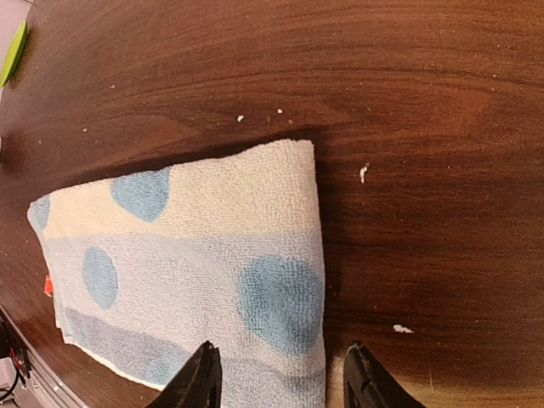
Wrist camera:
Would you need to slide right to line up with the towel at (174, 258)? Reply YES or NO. NO.
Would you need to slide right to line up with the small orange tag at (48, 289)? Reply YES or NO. NO.
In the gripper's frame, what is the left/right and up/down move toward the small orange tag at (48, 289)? It's 226 millimetres to the left and 77 millimetres down in the gripper's frame.
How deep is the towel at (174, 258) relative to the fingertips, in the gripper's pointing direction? 52 millimetres.
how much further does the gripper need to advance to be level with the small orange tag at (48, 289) 97 millimetres from the fingertips.
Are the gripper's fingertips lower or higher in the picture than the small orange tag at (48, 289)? In the picture, the gripper's fingertips appear lower than the small orange tag at (48, 289).
